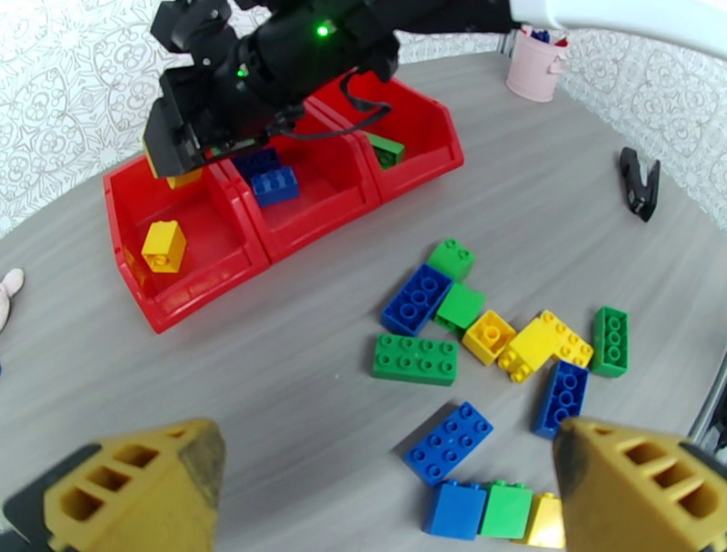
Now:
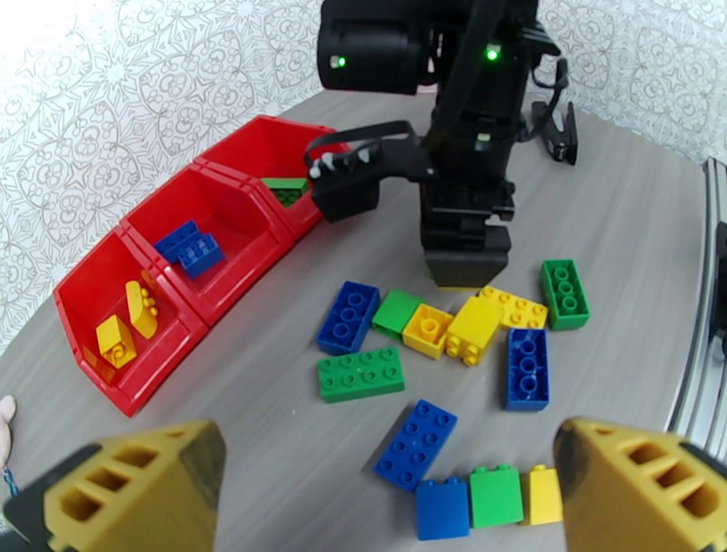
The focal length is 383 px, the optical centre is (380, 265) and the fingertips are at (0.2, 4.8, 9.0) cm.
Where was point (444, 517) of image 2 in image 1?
[457, 519]
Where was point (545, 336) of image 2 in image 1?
[587, 376]
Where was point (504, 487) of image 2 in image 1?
[517, 504]
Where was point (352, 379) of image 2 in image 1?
[408, 362]
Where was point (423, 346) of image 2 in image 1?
[480, 350]
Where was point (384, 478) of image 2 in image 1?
[412, 466]
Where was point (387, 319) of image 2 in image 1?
[453, 313]
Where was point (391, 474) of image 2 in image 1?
[421, 465]
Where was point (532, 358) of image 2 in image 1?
[570, 393]
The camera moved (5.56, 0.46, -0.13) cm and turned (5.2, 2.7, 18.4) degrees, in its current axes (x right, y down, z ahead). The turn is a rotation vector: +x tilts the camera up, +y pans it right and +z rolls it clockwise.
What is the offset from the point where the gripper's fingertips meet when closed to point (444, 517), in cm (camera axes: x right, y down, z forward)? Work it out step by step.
In image 1: (457, 519)
Lens distortion: too large to triangulate
Estimated depth ≈ 19.2 cm
Right of the camera ≈ 4.0 cm
Down from the camera ≈ 15.6 cm
From the fingertips = (right, down, depth) - fingertips = (4.0, 15.6, 19.2) - (0.2, 4.8, 9.0) = (3.8, 10.8, 10.2) cm
Between the fingers? no
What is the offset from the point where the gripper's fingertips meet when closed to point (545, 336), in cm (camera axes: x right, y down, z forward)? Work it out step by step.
In image 1: (587, 376)
Lens distortion: too large to triangulate
Estimated depth ≈ 27.6 cm
Right of the camera ≈ 13.0 cm
Down from the camera ≈ 5.6 cm
From the fingertips = (right, down, depth) - fingertips = (13.0, 5.6, 27.6) - (0.2, 4.8, 9.0) = (12.8, 0.8, 18.6) cm
Between the fingers? no
